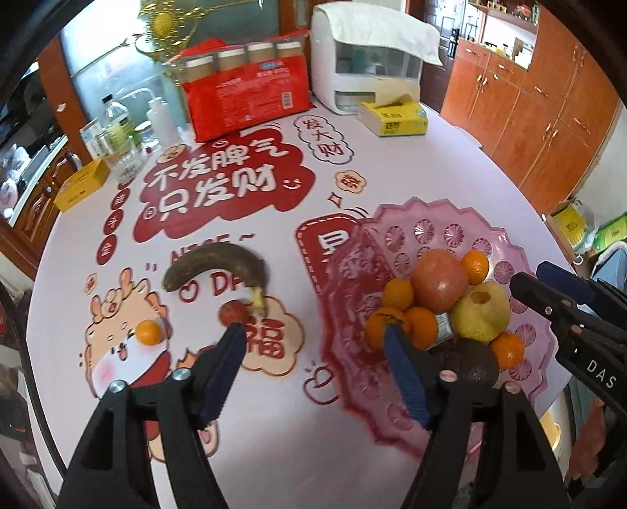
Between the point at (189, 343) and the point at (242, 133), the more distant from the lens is the point at (242, 133).
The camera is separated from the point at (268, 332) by two hundred forty-seven millimetres.
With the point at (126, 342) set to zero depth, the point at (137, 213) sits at one hundred thirteen millimetres.
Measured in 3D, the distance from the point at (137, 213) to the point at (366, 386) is four hundred forty-one millimetres.
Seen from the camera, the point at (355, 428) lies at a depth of one hundred ninety-five millimetres.
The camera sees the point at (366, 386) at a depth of one hundred seventy-four millimetres.
